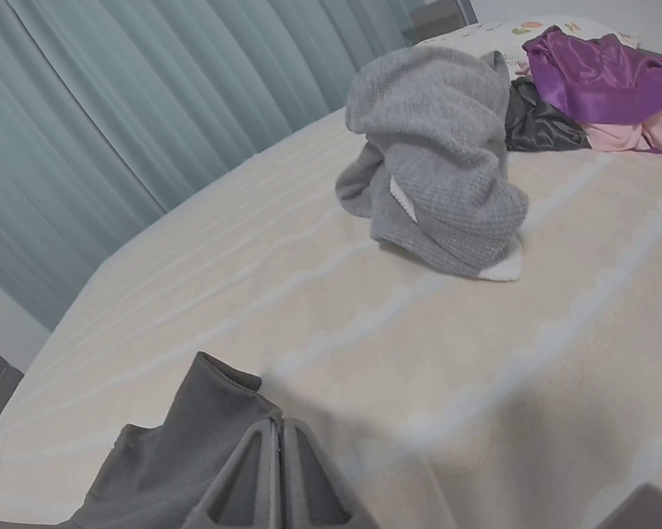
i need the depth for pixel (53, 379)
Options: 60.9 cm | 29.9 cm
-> 29.9 cm
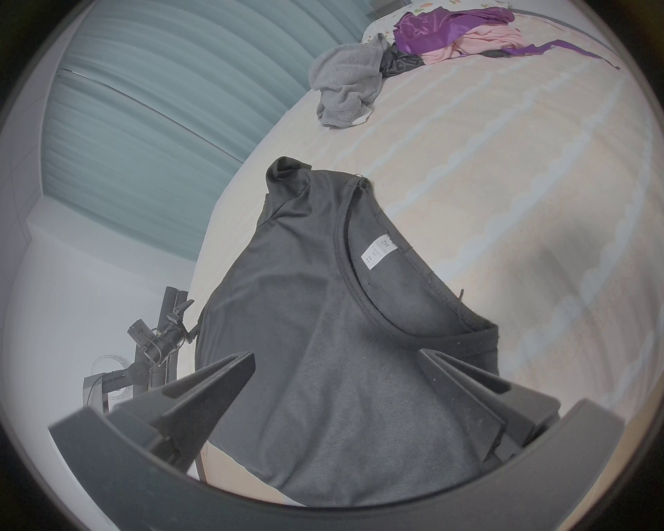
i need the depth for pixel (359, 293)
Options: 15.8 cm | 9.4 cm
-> 15.8 cm
